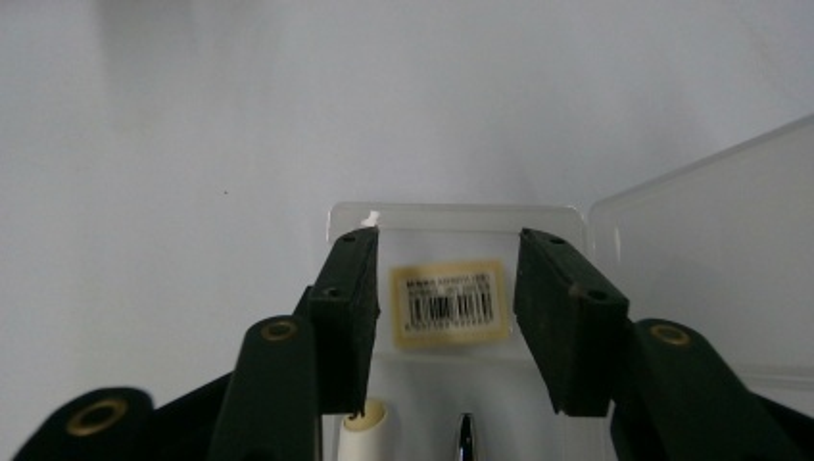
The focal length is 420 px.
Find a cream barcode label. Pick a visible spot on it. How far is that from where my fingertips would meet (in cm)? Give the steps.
Where the fingertips would meet: at (439, 254), depth ≈ 11.2 cm
Cream barcode label: at (448, 292), depth ≈ 11.7 cm
Ahead = object depth − fingertip depth = 11.7 − 11.2 = 0.5 cm
Right of the fingertips ≈ 0.3 cm
Down from the fingertips ≈ 1.1 cm
Straight-line distance = √(ahead² + right² + down²) = √(0.5² + 0.3² + 1.1²) = 1.2 cm
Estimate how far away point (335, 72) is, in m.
0.159
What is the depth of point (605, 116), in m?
0.144
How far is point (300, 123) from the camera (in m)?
0.154
